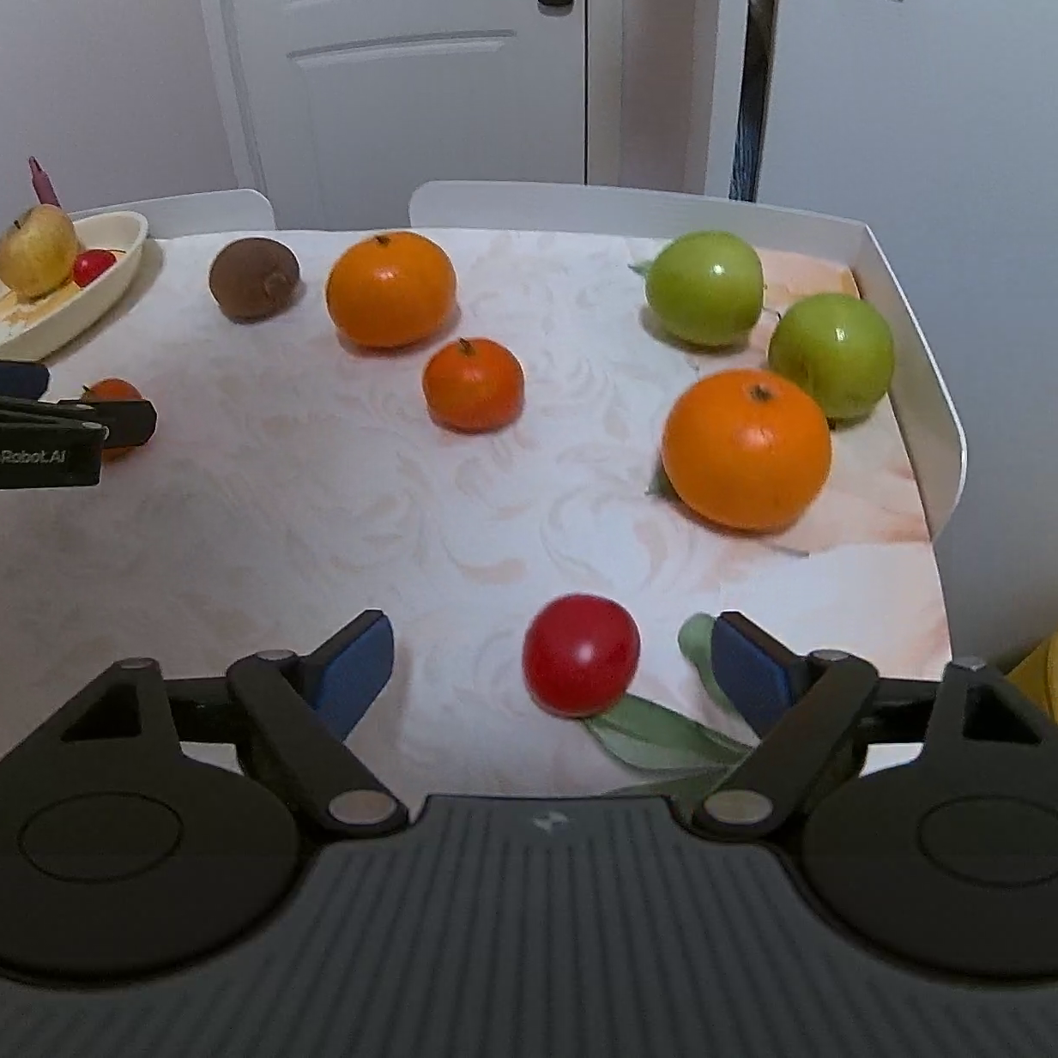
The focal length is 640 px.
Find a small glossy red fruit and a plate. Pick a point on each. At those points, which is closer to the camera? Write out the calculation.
Small glossy red fruit: pixel (579, 641), depth: about 15.4 cm
Plate: pixel (7, 323), depth: about 33.9 cm
Comparison: 15.4 < 33.9
Closer to the camera: small glossy red fruit
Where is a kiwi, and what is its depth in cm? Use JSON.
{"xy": [255, 273], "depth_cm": 30.5}
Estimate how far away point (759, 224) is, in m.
0.331
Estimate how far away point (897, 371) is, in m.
0.254
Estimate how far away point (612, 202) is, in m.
0.342
